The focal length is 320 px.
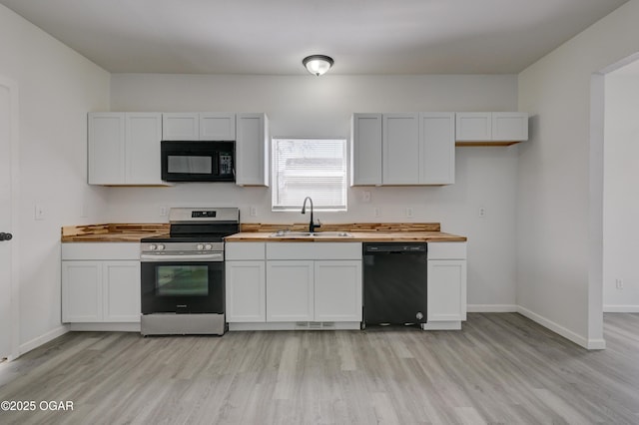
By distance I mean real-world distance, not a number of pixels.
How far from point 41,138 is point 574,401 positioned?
14.9ft

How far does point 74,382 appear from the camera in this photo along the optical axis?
7.43 ft

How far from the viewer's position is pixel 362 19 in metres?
2.63

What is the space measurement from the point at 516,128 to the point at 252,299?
10.8 ft

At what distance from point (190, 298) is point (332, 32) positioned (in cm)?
278

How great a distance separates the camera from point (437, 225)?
3.78 metres

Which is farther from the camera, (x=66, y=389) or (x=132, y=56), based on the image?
(x=132, y=56)

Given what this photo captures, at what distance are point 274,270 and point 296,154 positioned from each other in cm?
144

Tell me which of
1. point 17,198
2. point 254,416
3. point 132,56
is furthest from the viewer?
point 132,56

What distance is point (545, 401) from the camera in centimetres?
204

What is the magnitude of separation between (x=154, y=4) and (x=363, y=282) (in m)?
2.91

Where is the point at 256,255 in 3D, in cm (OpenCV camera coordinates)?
(-61, 42, 312)

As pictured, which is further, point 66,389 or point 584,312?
point 584,312

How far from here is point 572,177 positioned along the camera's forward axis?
2984mm

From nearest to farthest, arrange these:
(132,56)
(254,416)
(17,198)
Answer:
(254,416)
(17,198)
(132,56)

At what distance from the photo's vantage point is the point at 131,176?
3422 mm

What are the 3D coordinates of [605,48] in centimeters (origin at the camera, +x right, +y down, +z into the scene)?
(235, -135, 264)

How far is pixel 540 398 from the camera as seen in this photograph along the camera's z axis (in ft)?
6.79

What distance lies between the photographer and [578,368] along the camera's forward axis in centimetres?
245

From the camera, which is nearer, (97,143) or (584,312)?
(584,312)

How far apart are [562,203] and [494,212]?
75 cm

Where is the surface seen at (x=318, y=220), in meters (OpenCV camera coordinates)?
(-0.02, 0.10, 3.74)

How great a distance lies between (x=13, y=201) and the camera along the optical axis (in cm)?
258
